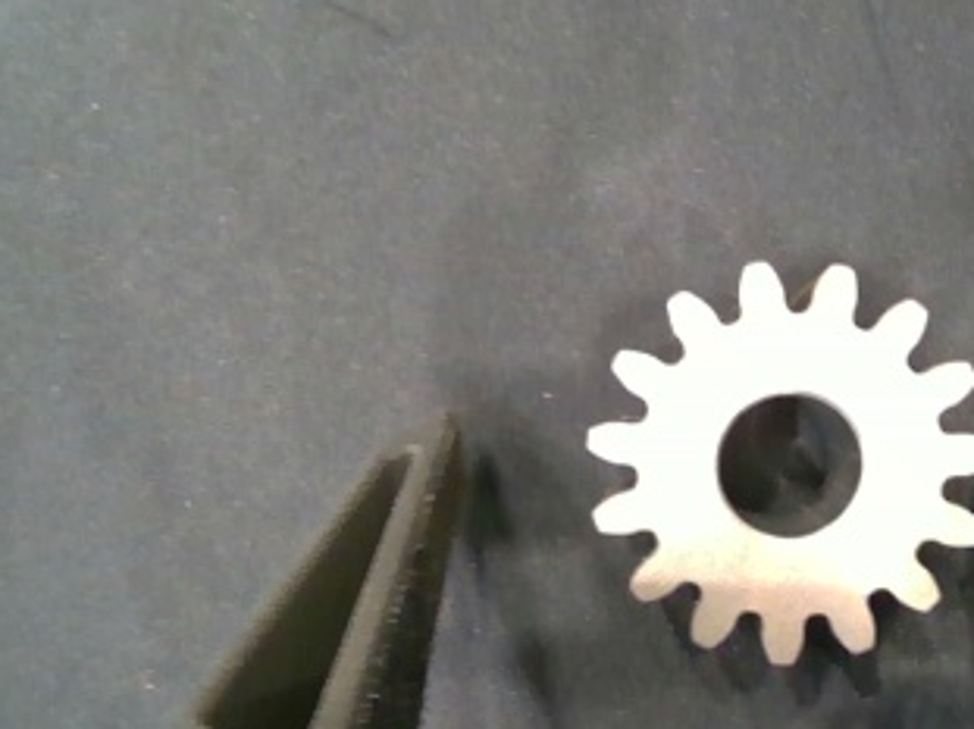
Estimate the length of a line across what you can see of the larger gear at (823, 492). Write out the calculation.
Real size ≈ 3.8 cm
Endpoints: (682, 360), (935, 598)
Size in the image = √((935 − 682)² + (598 − 360)²) = 347 px
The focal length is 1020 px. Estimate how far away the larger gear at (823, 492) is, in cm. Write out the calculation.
Distance from the camera = focal length × real size / size in the image = 1020 × 3.8 / 347 = 11.2 cm
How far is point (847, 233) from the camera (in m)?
0.128
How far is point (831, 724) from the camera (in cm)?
13.4
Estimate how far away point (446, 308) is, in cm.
13.0
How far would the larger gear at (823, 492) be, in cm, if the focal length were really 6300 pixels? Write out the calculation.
Distance from the camera = focal length × real size / size in the image = 6300 × 3.8 / 347 = 69.0 cm
